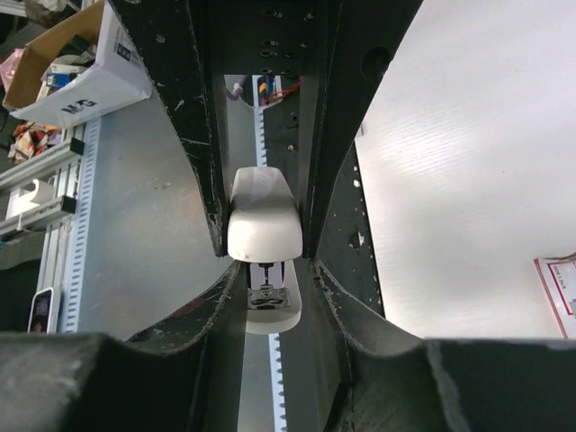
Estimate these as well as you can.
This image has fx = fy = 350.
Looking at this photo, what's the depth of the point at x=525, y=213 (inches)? 12.2 inches
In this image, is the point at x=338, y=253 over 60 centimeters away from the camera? no
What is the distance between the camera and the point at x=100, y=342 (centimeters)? 3.3 centimeters
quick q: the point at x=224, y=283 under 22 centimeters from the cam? yes
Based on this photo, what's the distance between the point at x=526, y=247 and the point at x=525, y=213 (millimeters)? 30 millimeters
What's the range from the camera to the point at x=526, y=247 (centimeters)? 30.4 centimeters
